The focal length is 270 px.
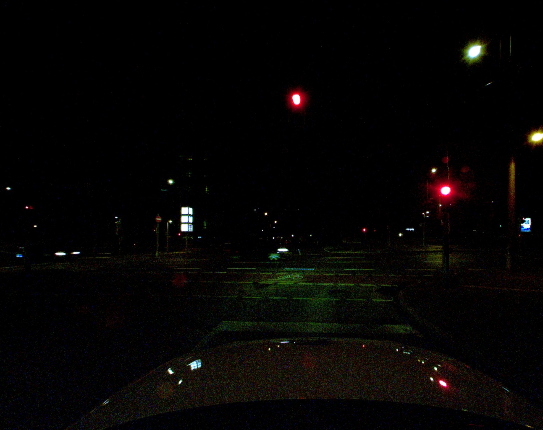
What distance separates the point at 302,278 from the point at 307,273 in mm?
1473

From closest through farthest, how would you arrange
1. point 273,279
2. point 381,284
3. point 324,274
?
point 381,284 → point 273,279 → point 324,274

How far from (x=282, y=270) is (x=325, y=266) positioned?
2683 mm

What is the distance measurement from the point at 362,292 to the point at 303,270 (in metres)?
5.32

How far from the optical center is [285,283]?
29.1 ft

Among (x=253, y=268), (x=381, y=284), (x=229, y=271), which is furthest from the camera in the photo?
(x=253, y=268)

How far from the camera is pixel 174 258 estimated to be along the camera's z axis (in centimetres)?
2558

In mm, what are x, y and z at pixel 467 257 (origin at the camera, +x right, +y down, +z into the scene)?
(13020, 2736, 16198)

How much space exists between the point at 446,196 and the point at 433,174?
45.5m

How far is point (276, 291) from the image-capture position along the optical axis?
7.73 metres

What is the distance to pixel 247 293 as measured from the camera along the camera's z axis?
7.50 m

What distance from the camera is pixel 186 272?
12.7 metres

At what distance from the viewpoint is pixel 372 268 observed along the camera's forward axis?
1296 cm

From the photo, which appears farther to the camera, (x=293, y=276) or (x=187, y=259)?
(x=187, y=259)

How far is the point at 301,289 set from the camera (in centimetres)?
786

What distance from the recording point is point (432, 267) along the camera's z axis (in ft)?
41.0

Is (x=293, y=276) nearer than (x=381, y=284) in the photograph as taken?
No

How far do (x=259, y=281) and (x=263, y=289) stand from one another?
1.54 meters

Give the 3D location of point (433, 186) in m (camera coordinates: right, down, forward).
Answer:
(29.27, -5.19, 45.56)

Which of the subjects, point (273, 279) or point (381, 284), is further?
point (273, 279)

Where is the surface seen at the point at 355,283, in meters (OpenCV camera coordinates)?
(2.83, 2.28, 8.61)

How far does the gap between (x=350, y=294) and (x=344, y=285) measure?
1.32 m

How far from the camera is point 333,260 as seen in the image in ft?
57.1
